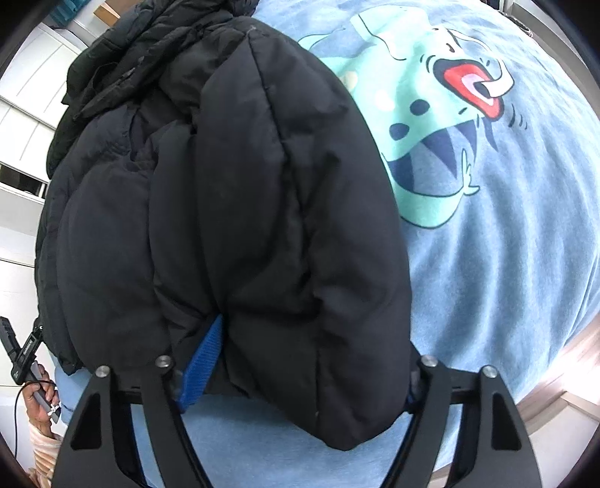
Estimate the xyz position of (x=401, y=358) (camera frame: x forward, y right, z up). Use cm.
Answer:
(6.8, 3.6, -3.6)

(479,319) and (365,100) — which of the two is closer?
(479,319)

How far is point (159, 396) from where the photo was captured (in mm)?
50

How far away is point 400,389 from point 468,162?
0.701 feet

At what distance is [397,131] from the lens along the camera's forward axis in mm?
198

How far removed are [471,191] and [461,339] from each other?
14.4 centimetres

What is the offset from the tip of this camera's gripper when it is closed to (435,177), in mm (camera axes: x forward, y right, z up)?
(46, 125, 106)

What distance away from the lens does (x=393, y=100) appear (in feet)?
0.655

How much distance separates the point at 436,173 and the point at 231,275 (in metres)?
0.191

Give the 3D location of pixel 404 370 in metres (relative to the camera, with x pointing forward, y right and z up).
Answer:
(0.066, 0.037, -0.040)

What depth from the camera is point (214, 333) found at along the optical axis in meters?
0.095

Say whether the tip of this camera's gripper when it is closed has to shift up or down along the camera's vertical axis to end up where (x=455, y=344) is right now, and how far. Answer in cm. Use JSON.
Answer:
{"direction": "down", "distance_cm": 5.2}

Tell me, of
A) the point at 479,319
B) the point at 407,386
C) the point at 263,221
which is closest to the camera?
the point at 407,386

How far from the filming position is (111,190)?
0.181m

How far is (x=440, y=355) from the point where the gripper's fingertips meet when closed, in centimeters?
16.0

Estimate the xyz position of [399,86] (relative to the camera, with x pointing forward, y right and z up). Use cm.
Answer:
(19.7, 11.9, 19.4)

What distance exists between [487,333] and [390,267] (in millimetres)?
198

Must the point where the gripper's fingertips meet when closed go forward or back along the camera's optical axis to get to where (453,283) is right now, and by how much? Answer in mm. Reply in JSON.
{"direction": "forward", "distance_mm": 52}

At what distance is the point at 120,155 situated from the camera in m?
0.202

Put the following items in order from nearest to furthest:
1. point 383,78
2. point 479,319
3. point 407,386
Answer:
1. point 407,386
2. point 479,319
3. point 383,78

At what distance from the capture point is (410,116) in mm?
190

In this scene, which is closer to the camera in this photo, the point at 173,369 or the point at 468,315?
the point at 173,369

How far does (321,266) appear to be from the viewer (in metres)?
0.082

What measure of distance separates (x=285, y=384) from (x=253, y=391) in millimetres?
20

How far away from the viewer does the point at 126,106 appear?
8.64 inches

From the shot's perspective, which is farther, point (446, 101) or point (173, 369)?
point (446, 101)

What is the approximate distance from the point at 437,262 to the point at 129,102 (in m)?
0.460
